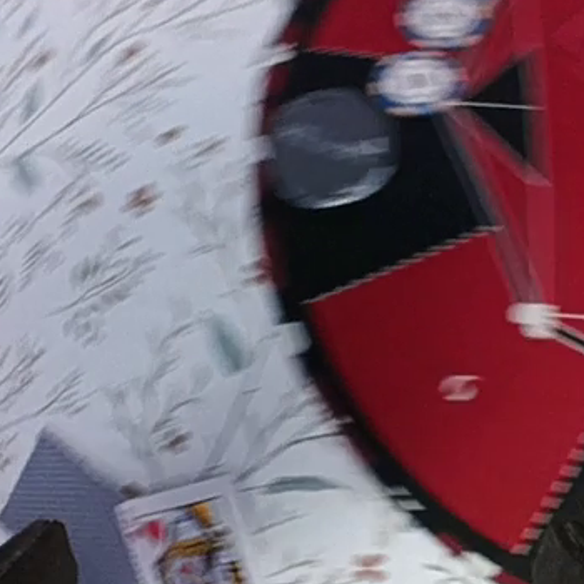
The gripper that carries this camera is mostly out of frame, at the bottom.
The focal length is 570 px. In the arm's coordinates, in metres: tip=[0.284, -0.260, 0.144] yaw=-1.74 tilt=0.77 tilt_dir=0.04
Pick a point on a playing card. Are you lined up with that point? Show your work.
Playing card: pixel (184, 533)
Where the gripper would land if lowered vertically: (370, 494)
Offset right in the image ≈ -0.084 m
Offset up in the image ≈ -0.021 m
Image right, in the arm's axes = (cos(yaw), sin(yaw)) = (cos(-1.74), sin(-1.74)) = (-0.168, -0.986)
Image up, in the arm's axes = (-sin(yaw), cos(yaw)) = (0.986, -0.168)
Move = offset right * image right + offset up * image up = -0.084 * (-0.168, -0.986) + (-0.021) * (0.986, -0.168) = (-0.007, 0.086) m
Goal = tip + move = (0.284, -0.260) + (-0.007, 0.086) = (0.277, -0.174) m
Length of the move = sqrt((-0.007)^2 + 0.086^2) = 0.086 m
Lined up (within 0.02 m)? 0.086 >= 0.02, so no
